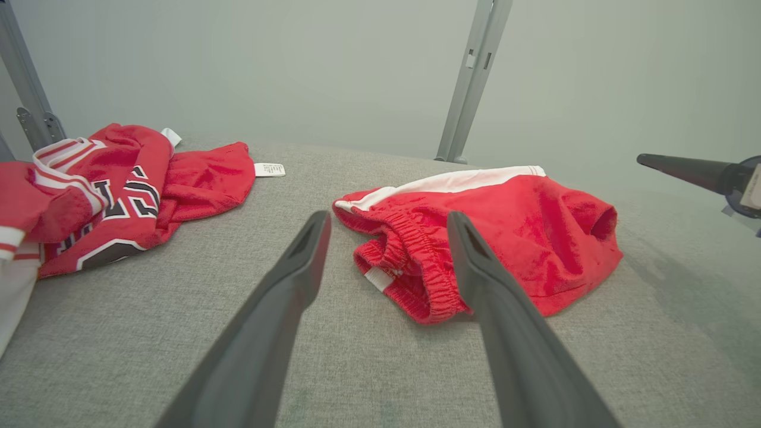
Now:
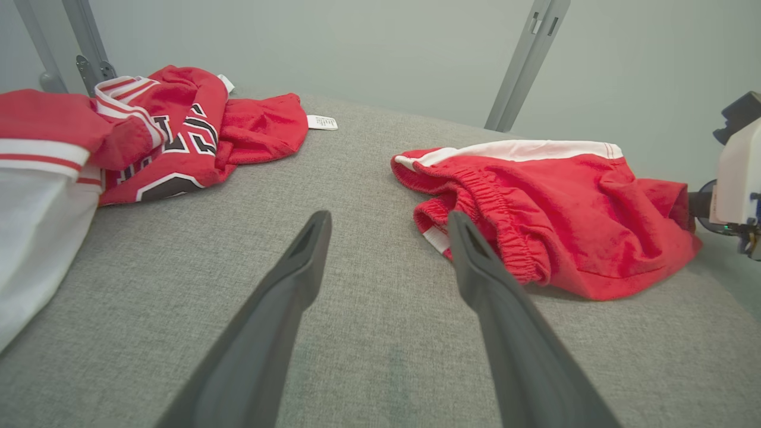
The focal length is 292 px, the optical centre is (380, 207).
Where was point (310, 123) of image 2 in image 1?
[257, 172]
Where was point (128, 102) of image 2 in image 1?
[67, 170]
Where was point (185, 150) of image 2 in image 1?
[126, 215]
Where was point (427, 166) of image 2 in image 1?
[364, 210]
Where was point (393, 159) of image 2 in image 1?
[334, 204]
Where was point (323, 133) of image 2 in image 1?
[271, 180]
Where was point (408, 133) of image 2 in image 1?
[354, 173]
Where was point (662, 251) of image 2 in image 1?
[583, 269]
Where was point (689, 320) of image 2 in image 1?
[612, 329]
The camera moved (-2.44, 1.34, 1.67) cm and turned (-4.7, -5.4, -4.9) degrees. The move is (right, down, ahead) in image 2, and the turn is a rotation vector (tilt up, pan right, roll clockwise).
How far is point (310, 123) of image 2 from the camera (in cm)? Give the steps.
Match in image 1: (257, 172)
Lens distortion: small
Corrected for the turn = (257, 172) rotated by (4.7, 5.4, 4.9) degrees = (291, 140)
Parallax in x = 291 - 310 = -19 px
Pixels from centre = 291 - 380 = -89 px
Depth = (focal length * move right - pixels from centre * move ahead) / parallax = (292 * (-2.44) - (-89) * 1.67) / (-19) = (-712.48 - (-148.63)) / (-19) = -563.85 / (-19) = 29.7 cm
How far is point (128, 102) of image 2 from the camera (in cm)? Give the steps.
Match in image 1: (67, 170)
Lens distortion: too large to triangulate
Depth by eye ~ 21.6 cm
